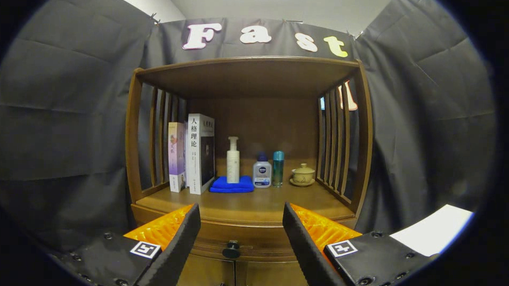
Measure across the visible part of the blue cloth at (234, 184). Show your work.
Real span ≈ 12.6 cm
Endpoints: (212, 184), (252, 184)
Span in pixels = 252 − 212 = 40 px
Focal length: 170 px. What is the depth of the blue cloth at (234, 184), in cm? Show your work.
Depth = focal length × real span / span in pixels = 170 × 12.6 / 40 = 53.5 cm
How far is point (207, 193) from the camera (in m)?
0.502
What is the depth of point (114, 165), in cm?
79.3
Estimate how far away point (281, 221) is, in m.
0.326
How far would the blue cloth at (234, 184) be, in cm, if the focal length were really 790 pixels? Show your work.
Depth = focal length × real span / span in pixels = 790 × 12.6 / 40 = 248.8 cm
